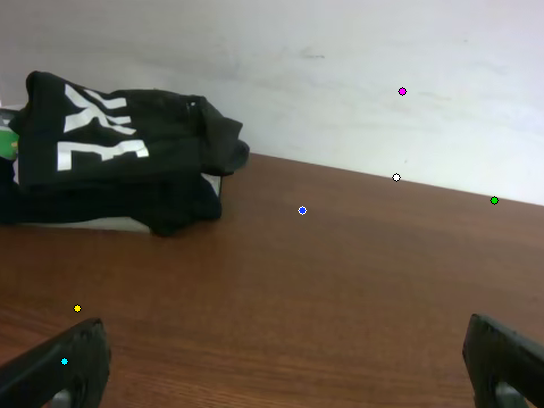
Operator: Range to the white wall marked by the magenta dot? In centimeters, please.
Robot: 55.1 cm
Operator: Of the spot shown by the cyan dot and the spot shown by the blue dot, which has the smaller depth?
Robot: the spot shown by the cyan dot
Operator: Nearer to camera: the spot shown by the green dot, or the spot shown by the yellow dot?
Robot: the spot shown by the yellow dot
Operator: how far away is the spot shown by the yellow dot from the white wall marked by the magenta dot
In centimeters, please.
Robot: 50.3 cm
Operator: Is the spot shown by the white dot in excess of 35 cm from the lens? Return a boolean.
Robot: true
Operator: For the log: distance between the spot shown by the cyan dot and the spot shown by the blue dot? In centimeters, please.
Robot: 41.7 cm
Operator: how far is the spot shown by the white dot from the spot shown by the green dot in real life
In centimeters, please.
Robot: 16.4 cm
